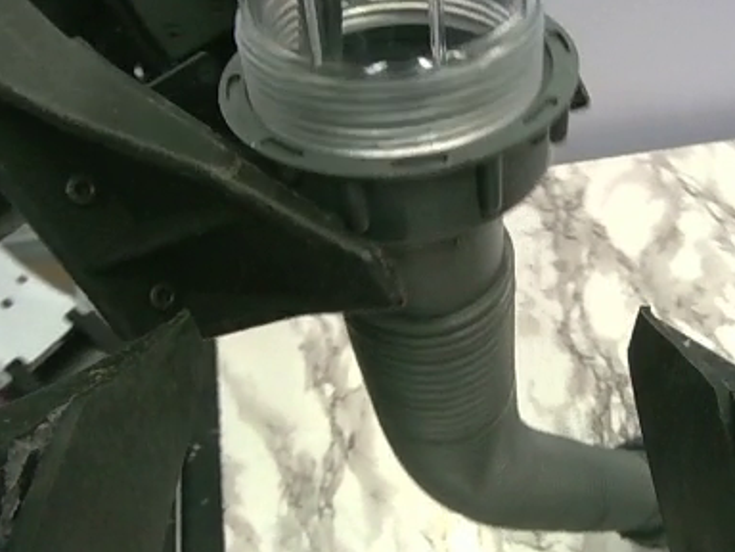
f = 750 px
Fingertips to the ribbed hose at (460,351): how far (centimetres)? 3.4 centimetres
